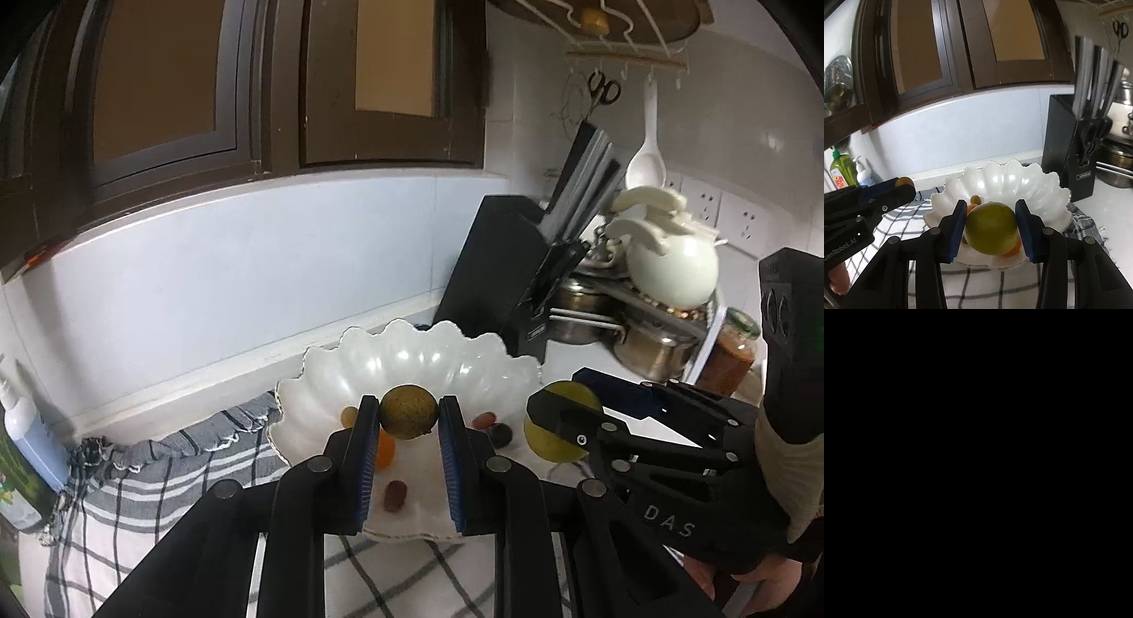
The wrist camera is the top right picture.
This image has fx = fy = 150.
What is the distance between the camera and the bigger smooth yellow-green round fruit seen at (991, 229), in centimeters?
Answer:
9.5
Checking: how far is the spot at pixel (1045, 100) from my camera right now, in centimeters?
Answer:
36.7
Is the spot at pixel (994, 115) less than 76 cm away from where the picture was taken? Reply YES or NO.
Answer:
YES
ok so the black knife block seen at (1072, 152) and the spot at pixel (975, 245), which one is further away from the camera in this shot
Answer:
black knife block seen at (1072, 152)
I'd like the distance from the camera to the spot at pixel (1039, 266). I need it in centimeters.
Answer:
17.2
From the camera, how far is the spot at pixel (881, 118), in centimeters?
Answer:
40.2
